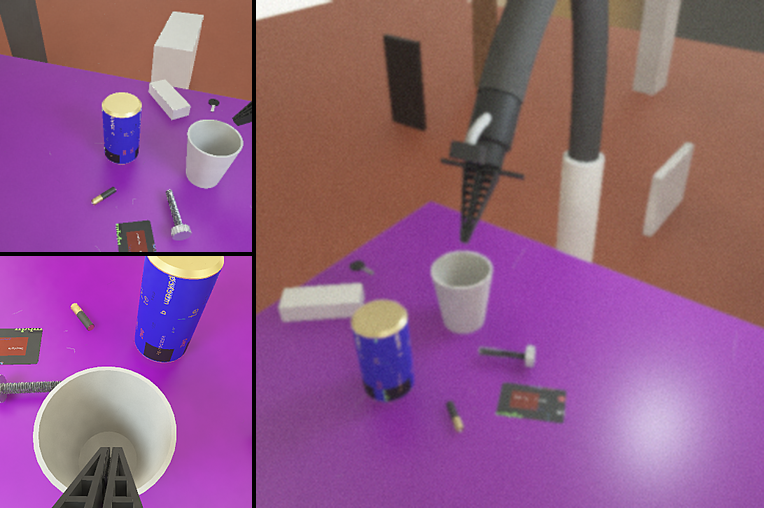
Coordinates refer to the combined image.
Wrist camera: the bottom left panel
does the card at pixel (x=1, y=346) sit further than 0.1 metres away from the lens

yep

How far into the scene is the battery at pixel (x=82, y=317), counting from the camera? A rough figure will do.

0.30 metres

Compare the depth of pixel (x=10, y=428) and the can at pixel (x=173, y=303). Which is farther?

pixel (x=10, y=428)

